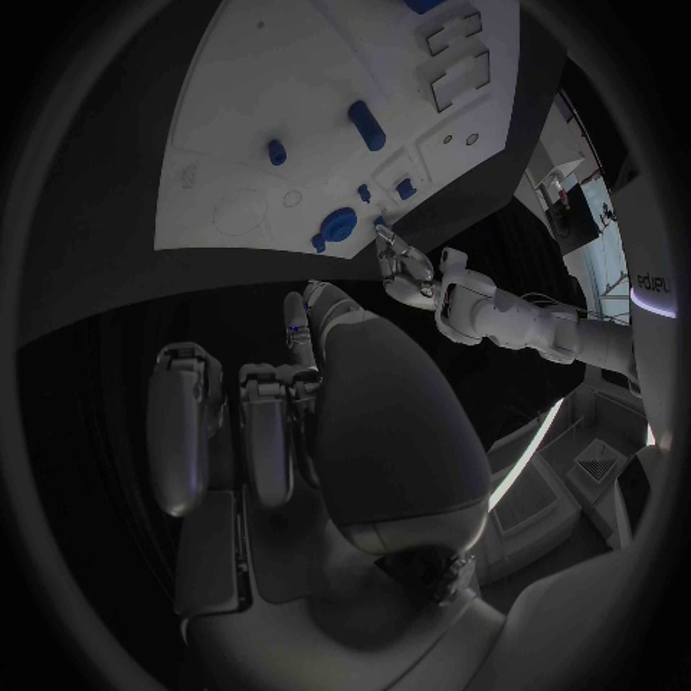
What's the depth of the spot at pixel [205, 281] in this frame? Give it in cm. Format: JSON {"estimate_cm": 25.6}
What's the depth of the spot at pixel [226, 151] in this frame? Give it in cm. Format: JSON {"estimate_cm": 10.1}
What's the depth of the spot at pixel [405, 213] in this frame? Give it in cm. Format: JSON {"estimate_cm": 35.3}
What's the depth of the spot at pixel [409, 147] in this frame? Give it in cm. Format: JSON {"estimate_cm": 18.4}
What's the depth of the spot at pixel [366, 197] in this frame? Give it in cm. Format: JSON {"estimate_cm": 23.5}
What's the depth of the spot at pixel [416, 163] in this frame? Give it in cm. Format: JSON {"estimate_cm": 21.2}
